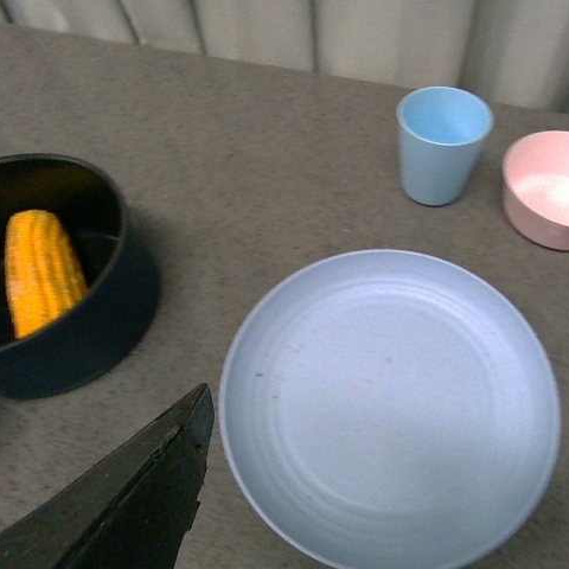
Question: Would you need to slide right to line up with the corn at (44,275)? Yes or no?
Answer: No.

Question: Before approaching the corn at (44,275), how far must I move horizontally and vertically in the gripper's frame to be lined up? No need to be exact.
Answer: Left 24 cm, then down 9 cm.

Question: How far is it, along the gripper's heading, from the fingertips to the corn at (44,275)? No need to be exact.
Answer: About 23 cm.

